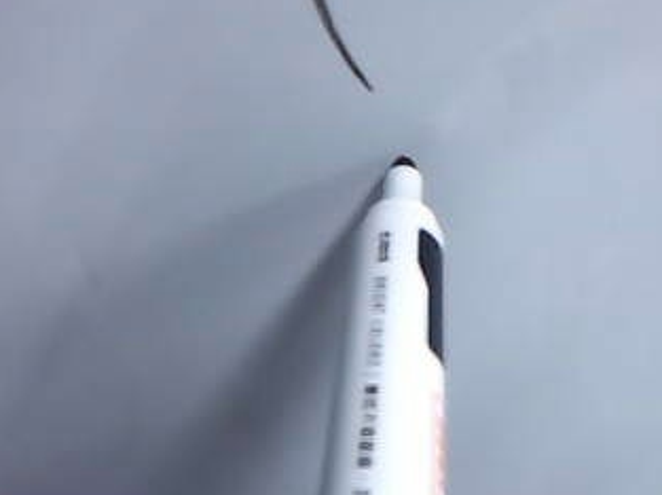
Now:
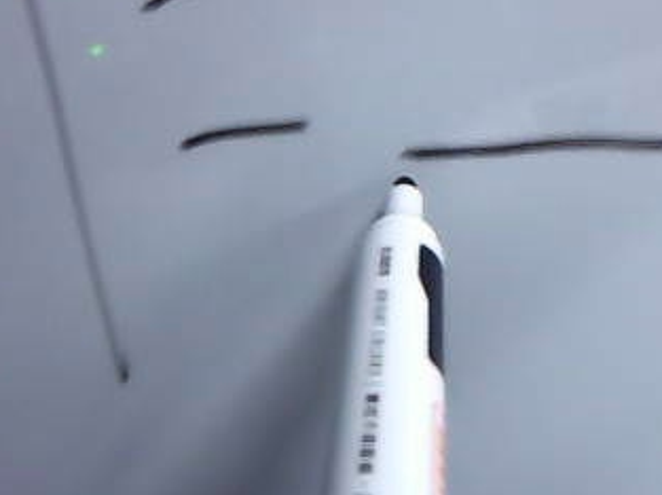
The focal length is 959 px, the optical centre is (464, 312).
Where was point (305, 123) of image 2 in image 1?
out of view
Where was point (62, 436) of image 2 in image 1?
out of view
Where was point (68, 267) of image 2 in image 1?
out of view
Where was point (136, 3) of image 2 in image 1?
out of view
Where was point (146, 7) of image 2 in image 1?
out of view
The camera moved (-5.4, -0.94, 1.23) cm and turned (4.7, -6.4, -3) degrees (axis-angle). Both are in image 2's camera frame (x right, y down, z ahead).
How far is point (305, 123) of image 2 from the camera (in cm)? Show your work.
Same point in image 1: out of view, so can't triangulate
Depth ≈ 18.6 cm
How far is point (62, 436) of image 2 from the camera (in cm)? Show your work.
Same point in image 1: out of view, so can't triangulate
Depth ≈ 25.6 cm
